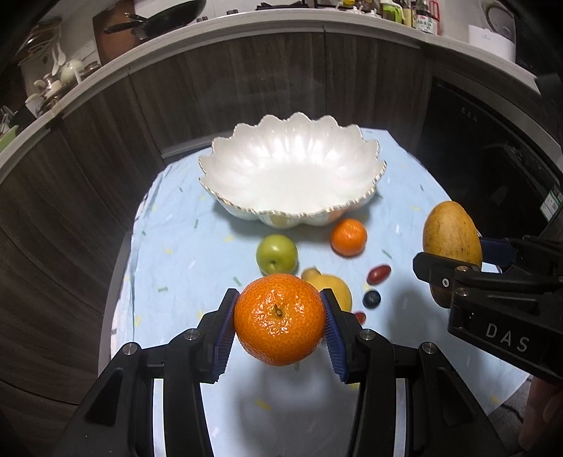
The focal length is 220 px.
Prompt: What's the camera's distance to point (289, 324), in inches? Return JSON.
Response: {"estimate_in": 3.4}

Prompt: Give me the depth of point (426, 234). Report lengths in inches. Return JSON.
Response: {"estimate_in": 4.9}

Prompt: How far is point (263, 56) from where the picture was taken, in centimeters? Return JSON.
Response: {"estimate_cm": 44.6}

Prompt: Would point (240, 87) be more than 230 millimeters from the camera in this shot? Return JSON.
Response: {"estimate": true}

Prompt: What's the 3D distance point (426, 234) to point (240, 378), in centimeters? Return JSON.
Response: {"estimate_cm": 20.8}

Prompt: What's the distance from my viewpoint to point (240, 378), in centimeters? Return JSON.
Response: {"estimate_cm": 18.1}

